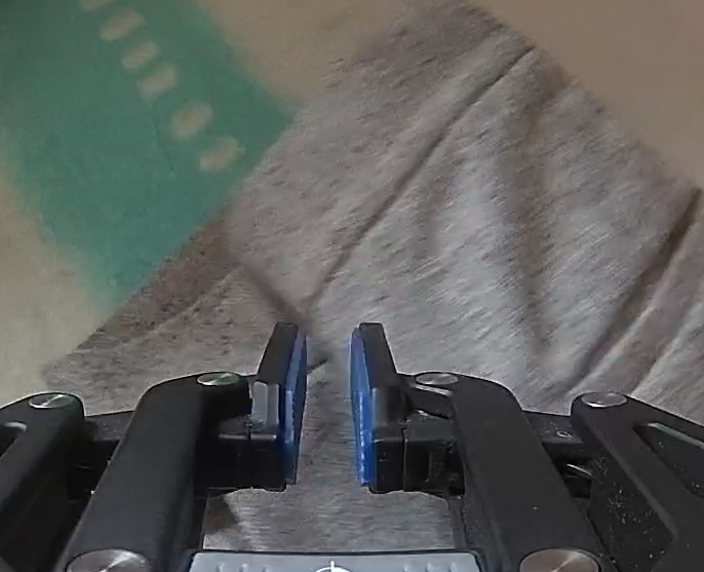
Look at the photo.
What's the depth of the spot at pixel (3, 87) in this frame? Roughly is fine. 26 cm
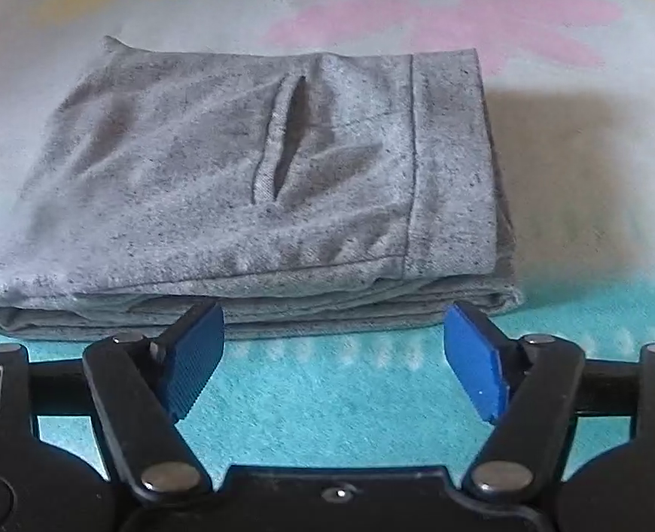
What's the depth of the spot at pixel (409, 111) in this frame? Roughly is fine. 28 cm
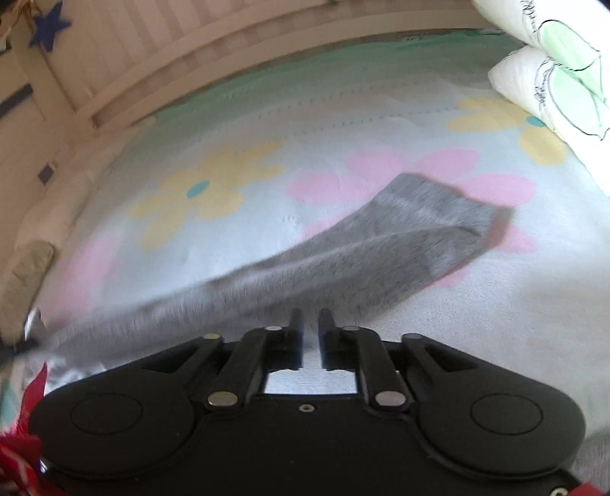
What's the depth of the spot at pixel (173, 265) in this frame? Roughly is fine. 36 cm
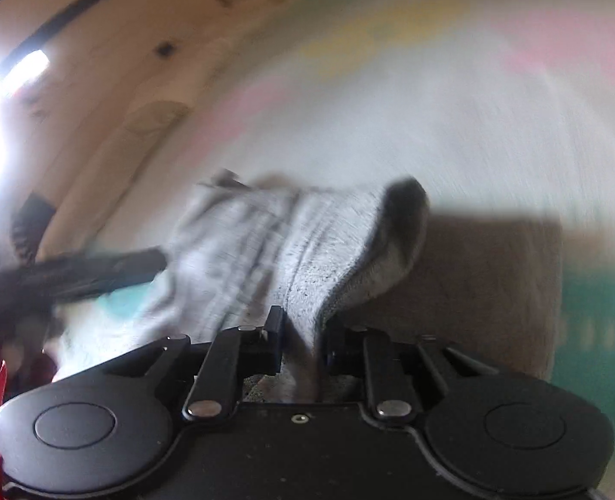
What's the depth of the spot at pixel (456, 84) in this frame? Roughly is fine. 32 cm
